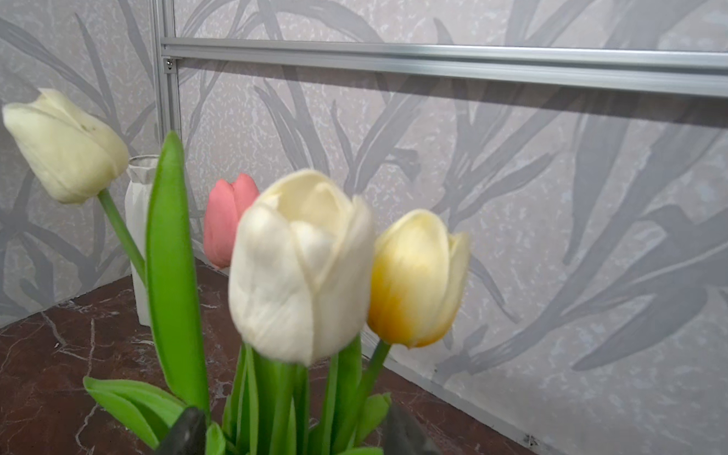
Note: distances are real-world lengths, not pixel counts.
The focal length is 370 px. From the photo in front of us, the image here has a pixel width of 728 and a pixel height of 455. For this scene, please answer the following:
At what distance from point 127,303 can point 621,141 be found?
683 mm

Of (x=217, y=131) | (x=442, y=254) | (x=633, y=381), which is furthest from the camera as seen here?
(x=217, y=131)

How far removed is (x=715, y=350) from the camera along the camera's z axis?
0.42m

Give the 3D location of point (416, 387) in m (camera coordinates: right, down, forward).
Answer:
(0.063, 0.198, 0.525)

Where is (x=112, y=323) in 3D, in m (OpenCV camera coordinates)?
(-0.392, 0.141, 0.518)

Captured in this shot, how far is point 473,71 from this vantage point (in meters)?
0.40

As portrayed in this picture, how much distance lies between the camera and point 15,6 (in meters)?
0.44

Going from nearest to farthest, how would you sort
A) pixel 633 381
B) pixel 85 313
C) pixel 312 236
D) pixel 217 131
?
pixel 312 236, pixel 633 381, pixel 85 313, pixel 217 131

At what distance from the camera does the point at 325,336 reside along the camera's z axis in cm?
9.2

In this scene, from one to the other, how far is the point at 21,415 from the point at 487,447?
0.54 meters

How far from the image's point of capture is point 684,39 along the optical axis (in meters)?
0.36

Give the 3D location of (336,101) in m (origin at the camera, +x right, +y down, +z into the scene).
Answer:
(-0.043, -0.169, 0.526)

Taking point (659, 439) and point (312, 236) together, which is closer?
point (312, 236)

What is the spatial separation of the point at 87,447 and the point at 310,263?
0.45 meters

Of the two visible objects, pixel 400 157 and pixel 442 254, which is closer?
pixel 442 254

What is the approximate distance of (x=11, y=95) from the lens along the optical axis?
18.29 inches

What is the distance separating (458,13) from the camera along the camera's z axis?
16.85 inches

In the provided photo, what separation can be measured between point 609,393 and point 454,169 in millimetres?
277

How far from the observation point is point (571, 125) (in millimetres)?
414

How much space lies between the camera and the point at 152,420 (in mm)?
162

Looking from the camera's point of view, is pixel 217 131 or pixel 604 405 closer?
pixel 604 405

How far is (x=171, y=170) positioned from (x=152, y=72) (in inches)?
26.73

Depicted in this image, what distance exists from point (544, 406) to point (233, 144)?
1.910 ft
